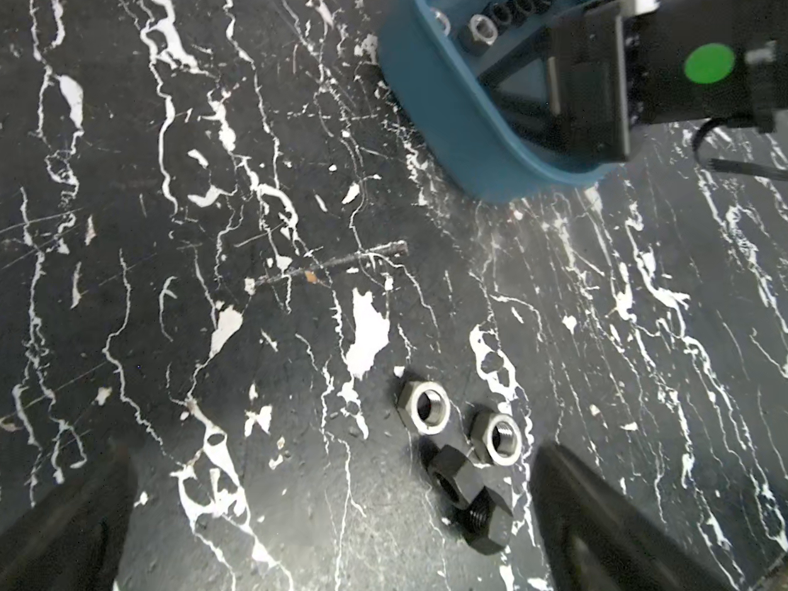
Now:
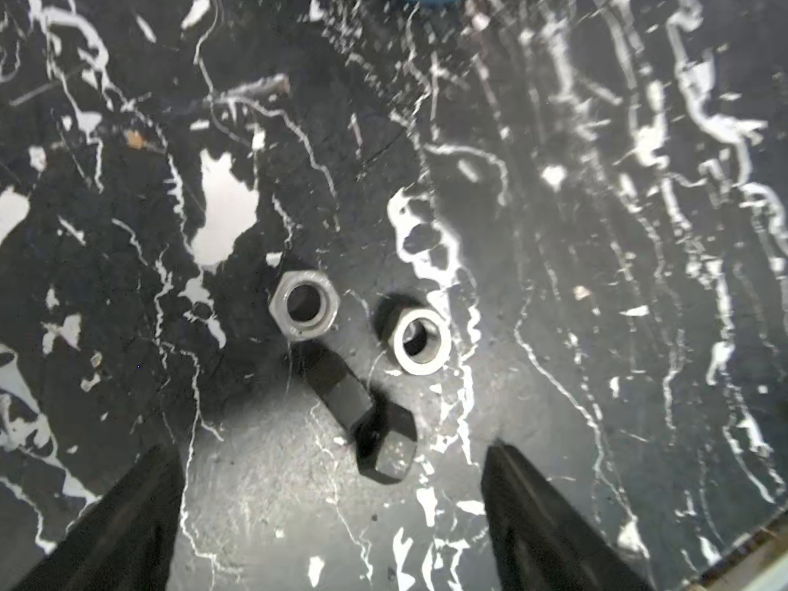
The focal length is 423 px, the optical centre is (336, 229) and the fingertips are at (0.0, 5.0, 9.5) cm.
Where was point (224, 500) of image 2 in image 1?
[366, 570]
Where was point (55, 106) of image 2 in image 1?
[263, 249]
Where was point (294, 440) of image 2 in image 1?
[415, 519]
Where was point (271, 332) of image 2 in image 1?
[398, 428]
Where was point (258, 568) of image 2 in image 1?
out of view
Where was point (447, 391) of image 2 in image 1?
[515, 483]
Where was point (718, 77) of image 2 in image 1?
[658, 263]
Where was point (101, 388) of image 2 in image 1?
[282, 467]
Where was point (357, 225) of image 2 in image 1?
[451, 349]
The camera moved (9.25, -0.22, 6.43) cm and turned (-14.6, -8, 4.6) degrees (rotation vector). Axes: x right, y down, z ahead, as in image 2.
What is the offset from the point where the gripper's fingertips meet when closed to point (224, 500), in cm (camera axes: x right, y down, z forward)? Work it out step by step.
Match in image 1: (366, 570)
Lens distortion: small
Corrected for the turn = (366, 570) rotated by (14.6, 8, -4.6) degrees = (438, 420)
Disparity in x = 438 - 224 = 214 px
Pixels from centre = 438 - 336 = 102 px
Depth = (focal length * move right - pixels from centre * move ahead) / disparity = (423 * 9.25 - 102 * 6.43) / 214 = (3912.75 - 655.86) / 214 = 3256.89 / 214 = 15.2 cm
Right of the camera ≈ -4.0 cm
Down from the camera ≈ 9.2 cm
From the fingertips = (right, down, depth) - fingertips = (-4.0, 9.2, 15.2) - (0.0, 5.0, 9.5) = (-4.0, 4.2, 5.7) cm
Between the fingers? no
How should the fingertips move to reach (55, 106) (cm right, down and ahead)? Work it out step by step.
Match in image 1: (263, 249)
Lens distortion: small
Corrected for the turn = (263, 249) rotated by (14.6, 8, -4.6) degrees = (320, 144)
Disparity in x = 320 - 55 = 265 px
Pixels from centre = 320 - 336 = -16 px
Depth = (focal length * move right - pixels from centre * move ahead) / disparity = (423 * 9.25 - (-16) * 6.43) / 265 = (3912.75 - (-102.88)) / 265 = 4015.63 / 265 = 15.2 cm
Right of the camera ≈ -10.2 cm
Down from the camera ≈ -4.1 cm
From the fingertips = (right, down, depth) - fingertips = (-10.2, -4.1, 15.2) - (0.0, 5.0, 9.5) = (-10.2, -9.1, 5.7) cm
Between the fingers? no
